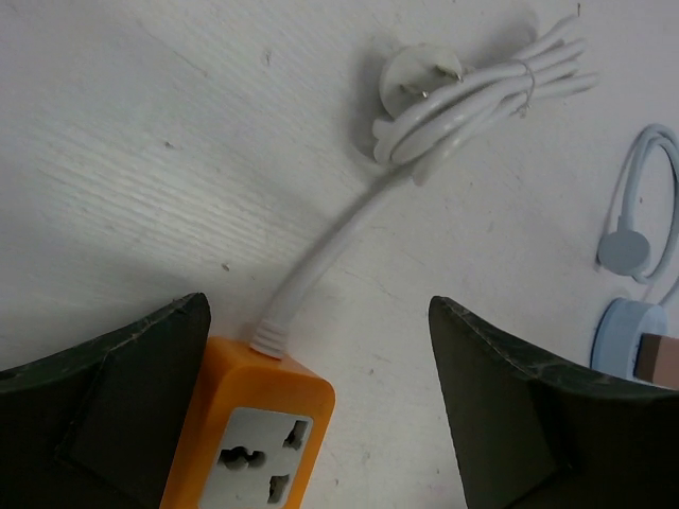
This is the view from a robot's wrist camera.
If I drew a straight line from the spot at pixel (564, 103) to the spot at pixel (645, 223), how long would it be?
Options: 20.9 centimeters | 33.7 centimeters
20.9 centimeters
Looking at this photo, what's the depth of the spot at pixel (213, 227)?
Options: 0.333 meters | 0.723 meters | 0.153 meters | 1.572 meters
0.153 meters
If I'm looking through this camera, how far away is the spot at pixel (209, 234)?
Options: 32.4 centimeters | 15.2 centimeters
15.2 centimeters
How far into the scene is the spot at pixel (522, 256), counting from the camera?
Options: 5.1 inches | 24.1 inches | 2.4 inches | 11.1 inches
11.1 inches
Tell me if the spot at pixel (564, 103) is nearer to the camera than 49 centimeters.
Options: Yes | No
Yes
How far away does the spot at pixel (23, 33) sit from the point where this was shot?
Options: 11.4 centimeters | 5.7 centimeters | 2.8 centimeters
11.4 centimeters
